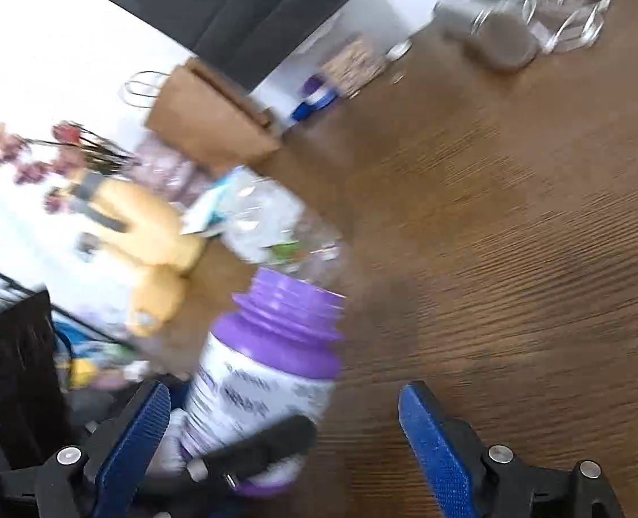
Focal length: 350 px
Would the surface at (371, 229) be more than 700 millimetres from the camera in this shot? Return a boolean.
False
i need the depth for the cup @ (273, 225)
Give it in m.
Depth: 0.257 metres.
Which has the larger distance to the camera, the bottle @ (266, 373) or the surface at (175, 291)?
That's the surface at (175, 291).
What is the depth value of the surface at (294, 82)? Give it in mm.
Estimated at 622 millimetres.
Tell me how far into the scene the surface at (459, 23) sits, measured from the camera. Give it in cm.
28.5 centimetres, roughly.
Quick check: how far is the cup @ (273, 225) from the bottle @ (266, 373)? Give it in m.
roughly 0.141 metres
